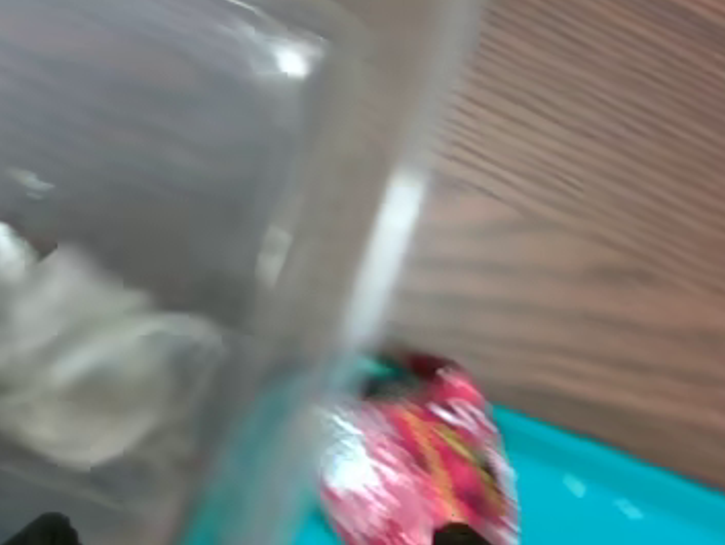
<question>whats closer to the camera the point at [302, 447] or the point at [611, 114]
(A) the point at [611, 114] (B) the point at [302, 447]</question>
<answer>B</answer>
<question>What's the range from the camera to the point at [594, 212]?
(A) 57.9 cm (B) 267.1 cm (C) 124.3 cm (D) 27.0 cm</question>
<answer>D</answer>
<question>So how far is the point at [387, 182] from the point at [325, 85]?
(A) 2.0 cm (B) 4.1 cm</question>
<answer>B</answer>
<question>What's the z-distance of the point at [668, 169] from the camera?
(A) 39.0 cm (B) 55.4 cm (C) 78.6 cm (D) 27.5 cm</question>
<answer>D</answer>
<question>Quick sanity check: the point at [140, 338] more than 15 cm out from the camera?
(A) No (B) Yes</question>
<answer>B</answer>
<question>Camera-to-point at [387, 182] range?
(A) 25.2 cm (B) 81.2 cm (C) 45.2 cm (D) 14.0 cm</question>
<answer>A</answer>
